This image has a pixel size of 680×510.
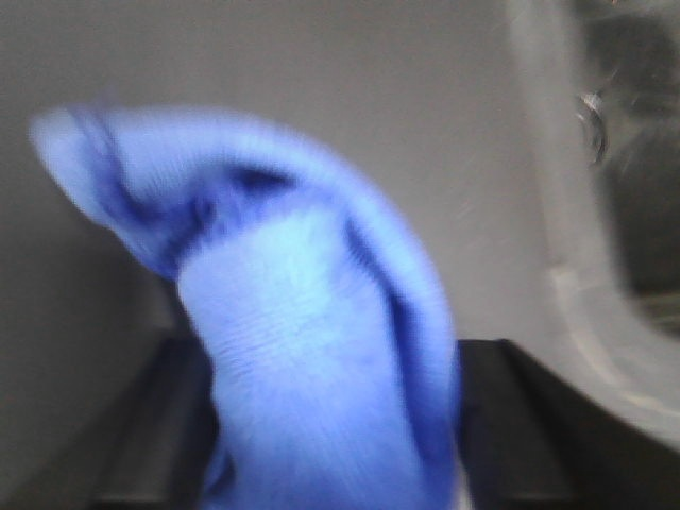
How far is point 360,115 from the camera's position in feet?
0.55

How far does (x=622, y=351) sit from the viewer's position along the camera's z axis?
0.18 meters

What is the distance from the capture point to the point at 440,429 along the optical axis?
10.4 cm

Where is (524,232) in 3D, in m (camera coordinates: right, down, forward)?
(0.062, -0.002, 0.176)

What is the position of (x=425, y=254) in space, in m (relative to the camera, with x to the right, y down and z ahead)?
(0.027, 0.006, 0.166)

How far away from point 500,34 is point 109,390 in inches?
6.63

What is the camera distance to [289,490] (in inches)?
3.94

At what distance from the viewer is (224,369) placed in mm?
101

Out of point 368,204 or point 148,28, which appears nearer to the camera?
point 368,204

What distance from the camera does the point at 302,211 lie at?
109 mm

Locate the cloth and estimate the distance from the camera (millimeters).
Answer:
(308, 320), 105 millimeters

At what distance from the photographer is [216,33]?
160mm

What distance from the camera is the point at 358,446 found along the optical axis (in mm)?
102

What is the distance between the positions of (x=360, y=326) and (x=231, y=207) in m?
0.04

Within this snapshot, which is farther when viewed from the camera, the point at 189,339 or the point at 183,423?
the point at 189,339

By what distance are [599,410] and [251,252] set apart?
0.220ft

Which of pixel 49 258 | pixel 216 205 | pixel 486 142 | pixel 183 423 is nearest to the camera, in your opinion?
pixel 183 423

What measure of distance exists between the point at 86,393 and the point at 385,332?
7.8 cm
